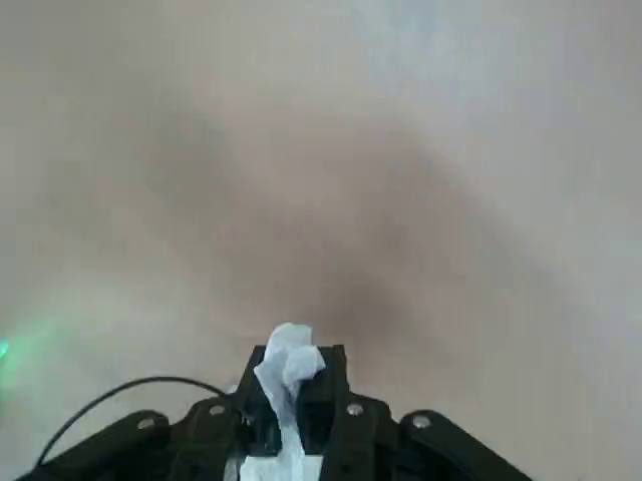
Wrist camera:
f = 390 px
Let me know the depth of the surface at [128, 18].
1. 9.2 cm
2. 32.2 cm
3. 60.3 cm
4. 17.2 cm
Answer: 2.
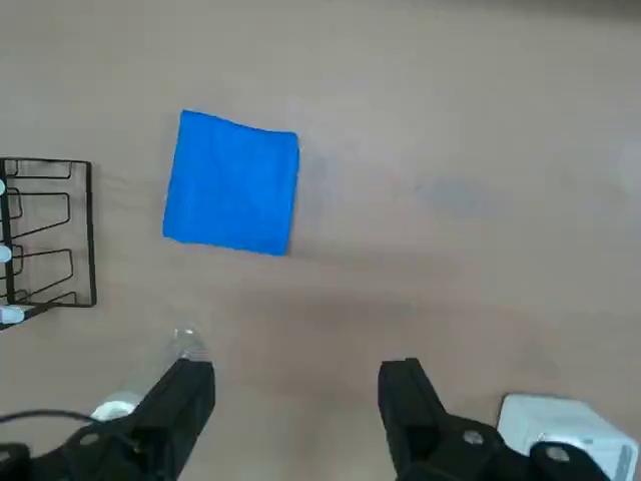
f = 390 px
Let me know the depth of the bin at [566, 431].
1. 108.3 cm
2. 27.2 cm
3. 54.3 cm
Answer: 3.
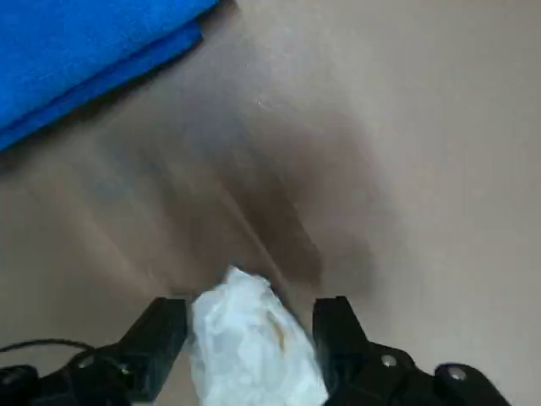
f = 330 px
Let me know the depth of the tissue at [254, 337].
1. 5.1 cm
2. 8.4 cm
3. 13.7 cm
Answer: 3.
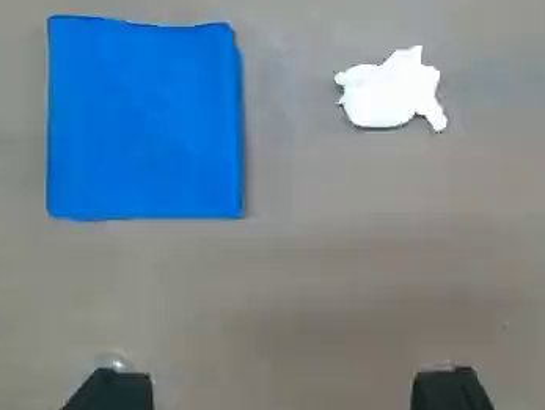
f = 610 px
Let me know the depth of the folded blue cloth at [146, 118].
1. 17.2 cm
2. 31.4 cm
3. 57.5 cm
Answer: 3.
